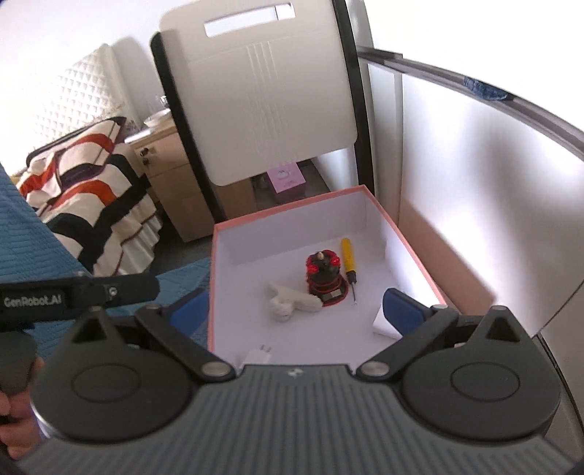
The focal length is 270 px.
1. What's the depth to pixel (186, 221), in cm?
118.2 cm
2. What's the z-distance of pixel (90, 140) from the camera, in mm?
846 mm
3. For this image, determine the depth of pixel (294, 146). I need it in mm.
488 mm
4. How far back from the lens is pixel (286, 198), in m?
1.361 m
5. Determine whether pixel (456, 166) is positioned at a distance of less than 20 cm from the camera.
nope
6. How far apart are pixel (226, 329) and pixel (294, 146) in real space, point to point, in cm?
34.1 cm
